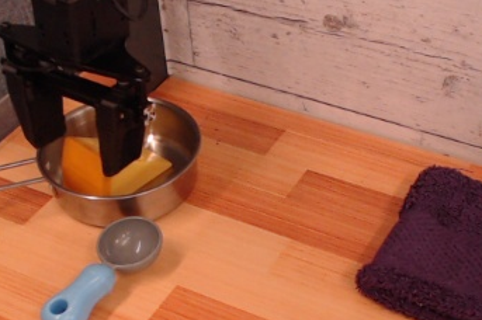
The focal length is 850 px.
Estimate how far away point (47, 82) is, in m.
0.482
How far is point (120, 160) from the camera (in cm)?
48.0
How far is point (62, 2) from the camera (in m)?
0.433
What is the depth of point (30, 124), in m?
0.496
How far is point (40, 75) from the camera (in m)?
0.481
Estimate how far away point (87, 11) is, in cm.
44.5
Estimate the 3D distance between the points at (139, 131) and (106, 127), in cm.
2.8
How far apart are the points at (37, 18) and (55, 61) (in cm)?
2.3
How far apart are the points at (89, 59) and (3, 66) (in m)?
0.057
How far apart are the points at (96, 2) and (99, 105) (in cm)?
5.4
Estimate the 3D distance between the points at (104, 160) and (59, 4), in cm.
8.9
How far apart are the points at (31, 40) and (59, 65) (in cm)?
3.0
